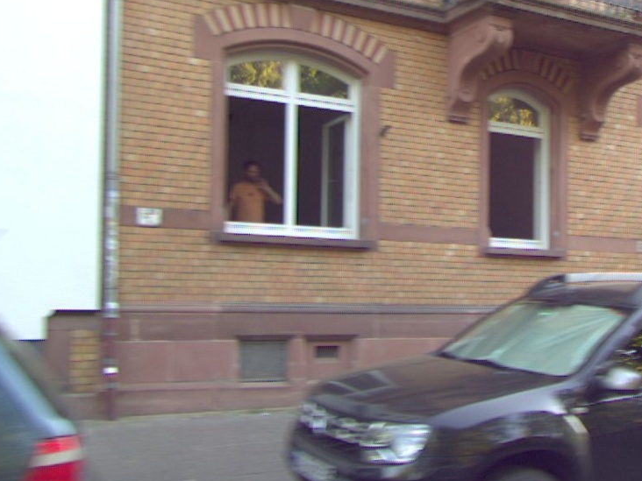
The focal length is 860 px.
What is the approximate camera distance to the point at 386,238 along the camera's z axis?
34.6 feet

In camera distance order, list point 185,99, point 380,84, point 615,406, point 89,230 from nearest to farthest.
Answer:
point 615,406 → point 89,230 → point 185,99 → point 380,84

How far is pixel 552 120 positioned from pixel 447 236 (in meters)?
2.37

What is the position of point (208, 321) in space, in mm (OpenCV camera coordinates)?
(-1191, 840, 9503)

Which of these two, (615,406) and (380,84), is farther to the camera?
(380,84)

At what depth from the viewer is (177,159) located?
9535 millimetres

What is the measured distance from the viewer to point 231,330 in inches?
380

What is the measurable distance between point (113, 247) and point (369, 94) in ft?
11.5

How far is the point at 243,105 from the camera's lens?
597 inches

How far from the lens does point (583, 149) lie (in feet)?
39.1

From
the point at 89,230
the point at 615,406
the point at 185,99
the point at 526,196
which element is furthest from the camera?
the point at 526,196

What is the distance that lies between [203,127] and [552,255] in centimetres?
505

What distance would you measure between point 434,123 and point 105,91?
400 cm

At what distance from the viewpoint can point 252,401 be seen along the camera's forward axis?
9601 millimetres

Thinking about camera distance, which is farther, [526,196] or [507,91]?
[526,196]

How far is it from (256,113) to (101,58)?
6.79 meters

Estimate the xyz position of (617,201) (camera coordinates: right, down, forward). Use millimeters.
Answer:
(4290, -554, 12139)

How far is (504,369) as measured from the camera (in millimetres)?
4673

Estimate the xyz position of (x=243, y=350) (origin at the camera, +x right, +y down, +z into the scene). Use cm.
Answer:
(-85, 119, 980)

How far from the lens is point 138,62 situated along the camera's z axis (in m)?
9.44

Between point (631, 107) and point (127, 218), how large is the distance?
7.40 metres

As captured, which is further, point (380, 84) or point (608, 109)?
point (608, 109)

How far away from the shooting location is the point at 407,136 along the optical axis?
10739 millimetres
